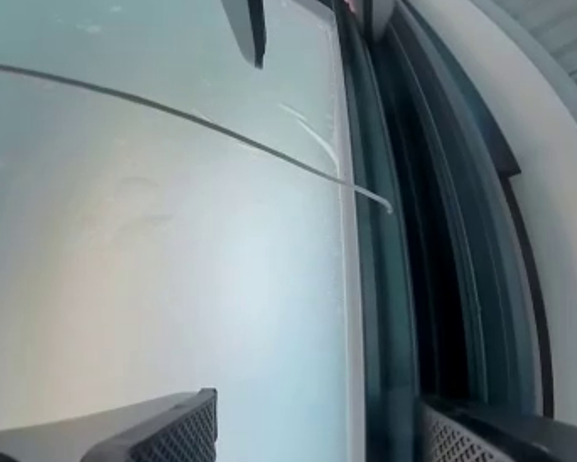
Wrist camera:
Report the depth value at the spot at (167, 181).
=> It's 5.4 inches away.
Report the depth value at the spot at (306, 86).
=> It's 9.6 inches away.
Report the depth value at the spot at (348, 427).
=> It's 5.3 inches away.
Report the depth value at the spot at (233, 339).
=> It's 4.9 inches away.
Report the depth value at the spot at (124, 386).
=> It's 3.5 inches away.
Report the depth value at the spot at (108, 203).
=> It's 4.5 inches away.
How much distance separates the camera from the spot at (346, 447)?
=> Depth: 5.1 inches.
